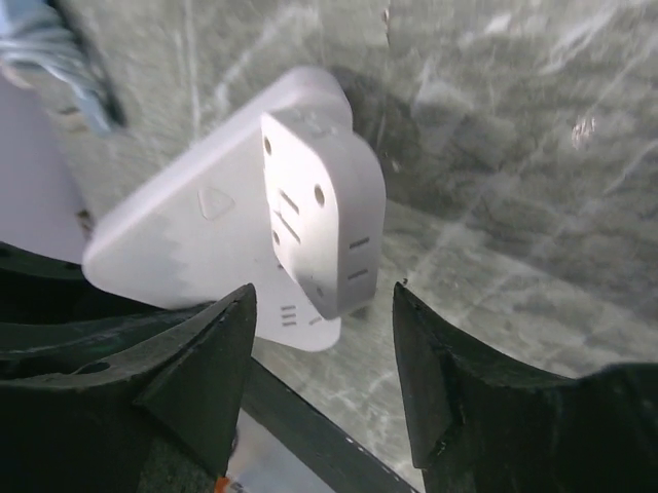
left or right: which way must the white triangular socket block at column 186, row 240 be moved to line up with the gripper?
=> right
Keeping the white triangular socket block at column 186, row 240 where it is, which way must the white adapter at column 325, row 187 be moved to reach it, right or left?
=> left
If the white triangular socket block at column 186, row 240 were pushed to the white adapter, would it move closer to the viewer or farther from the viewer?
=> closer
